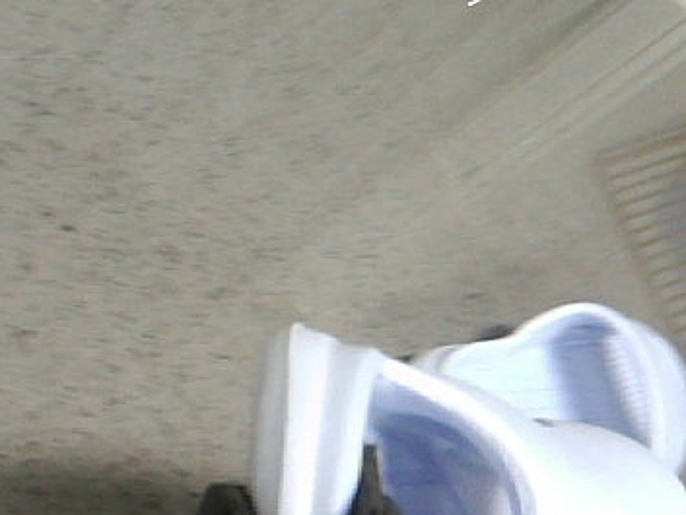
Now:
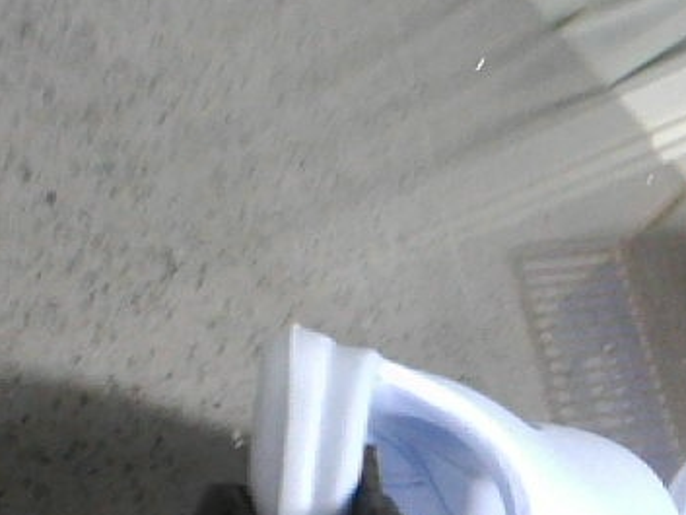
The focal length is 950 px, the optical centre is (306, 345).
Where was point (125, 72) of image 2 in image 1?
[129, 113]
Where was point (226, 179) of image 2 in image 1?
[229, 175]
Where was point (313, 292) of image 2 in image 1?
[322, 248]
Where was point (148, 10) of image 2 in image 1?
[142, 56]
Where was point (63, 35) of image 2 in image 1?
[75, 99]
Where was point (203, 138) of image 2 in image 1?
[203, 147]
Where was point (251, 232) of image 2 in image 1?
[257, 211]
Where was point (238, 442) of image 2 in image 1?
hidden
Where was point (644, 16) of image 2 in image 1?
out of view
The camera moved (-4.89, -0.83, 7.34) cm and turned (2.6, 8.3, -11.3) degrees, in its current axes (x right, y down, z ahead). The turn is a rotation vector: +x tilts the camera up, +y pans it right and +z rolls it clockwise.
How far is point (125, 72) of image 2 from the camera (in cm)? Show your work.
Same point in image 1: (129, 113)
Lens distortion: small
With the camera's turn undone = (129, 113) rotated by (-2.6, -8.3, 11.3) degrees = (32, 106)
Parallax in x = 32 - 125 = -93 px
Pixels from centre = 32 - 306 = -274 px
Depth = (focal length * move right - pixels from centre * move ahead) / parallax = (950 * (-4.89) - (-274) * 7.34) / (-93) = (-4645.5 - (-2011.16)) / (-93) = -2634.34 / (-93) = 28.3 cm
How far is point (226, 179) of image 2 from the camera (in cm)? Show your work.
Same point in image 1: (229, 175)
Lens distortion: small
With the camera's turn undone = (229, 175) rotated by (-2.6, -8.3, 11.3) degrees = (121, 190)
Parallax in x = 121 - 226 = -105 px
Pixels from centre = 121 - 306 = -185 px
Depth = (focal length * move right - pixels from centre * move ahead) / parallax = (950 * (-4.89) - (-185) * 7.34) / (-105) = (-4645.5 - (-1357.9)) / (-105) = -3287.6 / (-105) = 31.3 cm
